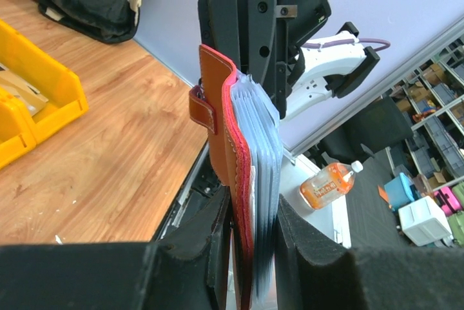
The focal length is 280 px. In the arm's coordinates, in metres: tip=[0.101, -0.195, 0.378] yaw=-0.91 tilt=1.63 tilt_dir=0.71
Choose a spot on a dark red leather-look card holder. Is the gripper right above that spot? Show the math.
Dark red leather-look card holder: at (234, 163)
Where the gripper would land: below the picture
Offset right in the picture ~ -0.034 m
Offset up in the picture ~ -0.022 m, ignoring height (the point only appears above the landing spot because of the viewpoint)
Picture right, in the arm's axes = (cos(yaw), sin(yaw)) = (cos(-0.91), sin(-0.91)) = (0.614, -0.790)
Picture up, in the arm's axes = (-sin(yaw), cos(yaw)) = (0.790, 0.614)
Move = offset right * picture right + offset up * picture up = -0.034 * (0.614, -0.790) + (-0.022) * (0.790, 0.614) = (-0.038, 0.013) m
Goal = tip + move = (0.101, -0.195) + (-0.038, 0.013) = (0.063, -0.182) m
Length of the move = sqrt((-0.038)**2 + 0.013**2) = 0.040 m
Lined up (within 0.02 m)? 0.040 >= 0.02, so no
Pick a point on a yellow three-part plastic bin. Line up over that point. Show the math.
Yellow three-part plastic bin: at (13, 130)
Where the gripper would land: below the picture
Offset right in the picture ~ -0.193 m
Offset up in the picture ~ 0.208 m
Picture right, in the arm's axes = (cos(yaw), sin(yaw)) = (cos(-0.91), sin(-0.91)) = (0.614, -0.790)
Picture up, in the arm's axes = (-sin(yaw), cos(yaw)) = (0.790, 0.614)
Move = offset right * picture right + offset up * picture up = -0.193 * (0.614, -0.790) + 0.208 * (0.790, 0.614) = (0.046, 0.280) m
Goal = tip + move = (0.101, -0.195) + (0.046, 0.280) = (0.147, 0.085) m
Length of the move = sqrt(0.046**2 + 0.280**2) = 0.284 m
Lined up before moving (within 0.02 m)? 0.284 >= 0.02, so no
